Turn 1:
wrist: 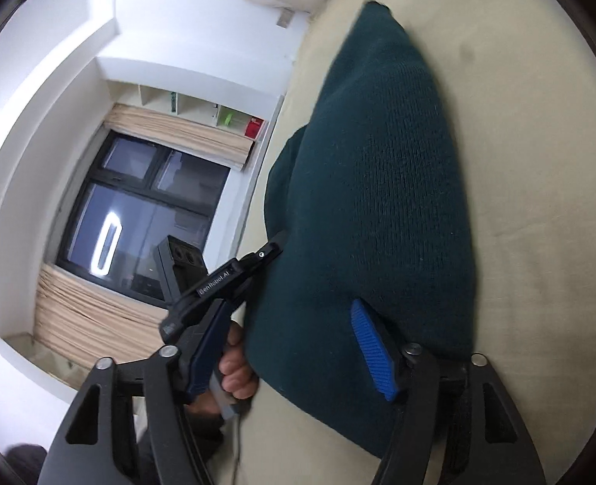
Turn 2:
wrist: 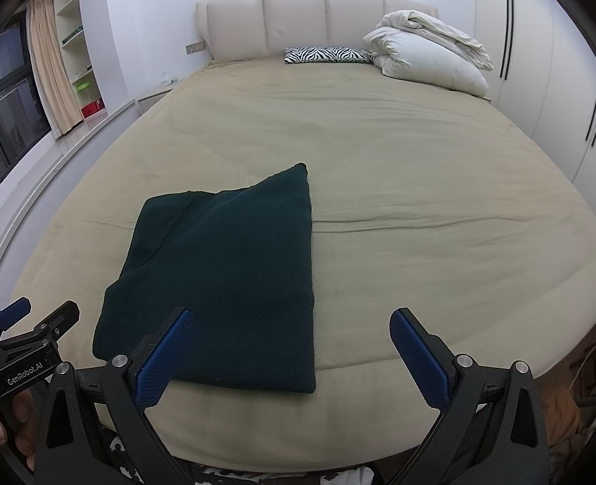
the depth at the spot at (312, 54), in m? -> Looks like 1.18 meters.
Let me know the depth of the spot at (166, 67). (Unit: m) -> Roughly 1.54 meters from the viewpoint.
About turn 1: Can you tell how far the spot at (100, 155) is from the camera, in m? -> 2.21 meters, roughly.
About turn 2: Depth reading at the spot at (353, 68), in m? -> Depth: 1.03 meters.
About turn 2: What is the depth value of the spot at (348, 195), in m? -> About 0.33 meters from the camera.
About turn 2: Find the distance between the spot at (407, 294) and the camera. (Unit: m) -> Its depth is about 0.23 meters.
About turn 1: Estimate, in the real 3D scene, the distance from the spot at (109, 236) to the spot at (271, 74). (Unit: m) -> Close to 2.47 meters.
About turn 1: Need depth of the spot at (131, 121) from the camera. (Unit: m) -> I'd say 2.15 meters.
